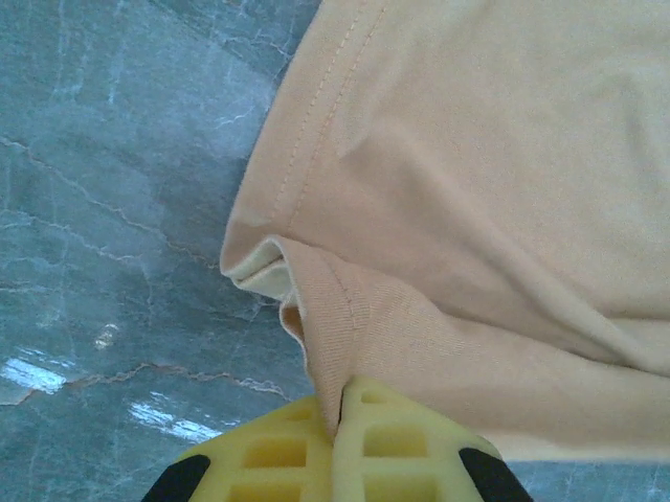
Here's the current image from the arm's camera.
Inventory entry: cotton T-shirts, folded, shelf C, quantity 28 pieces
- For the spot at (625, 230) and the spot at (165, 58), whose distance to the camera is larger?
- The spot at (625, 230)
- Where along the depth axis is the spot at (335, 76), counting from the camera?
- About 11.9 centimetres
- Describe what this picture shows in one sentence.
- A yellow two-fingered gripper is pinching the edge of a tan piece of fabric with stitched hems, lying on a blue-grey, marble-like surface.
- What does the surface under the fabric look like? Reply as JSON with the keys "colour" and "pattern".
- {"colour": "blue-grey", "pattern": "marble-like with pale veins"}
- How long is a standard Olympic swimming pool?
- A standard Olympic swimming pool is 50 metres long.
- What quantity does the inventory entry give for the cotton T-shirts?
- 28 pieces
- Camera-to-hem @ (335, 315) range?
- About 9.9 centimetres
- Please identify which of the spot at (50, 291) and the spot at (557, 167) is nearest the camera.
- The spot at (50, 291)
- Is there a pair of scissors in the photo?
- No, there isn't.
